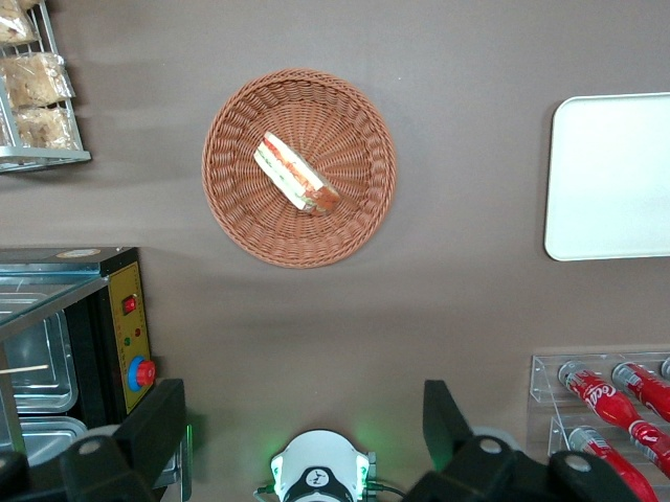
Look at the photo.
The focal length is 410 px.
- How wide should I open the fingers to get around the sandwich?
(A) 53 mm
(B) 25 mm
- A
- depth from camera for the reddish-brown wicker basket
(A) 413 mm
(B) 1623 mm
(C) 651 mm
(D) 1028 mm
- C
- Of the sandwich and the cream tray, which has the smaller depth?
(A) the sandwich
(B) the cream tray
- A
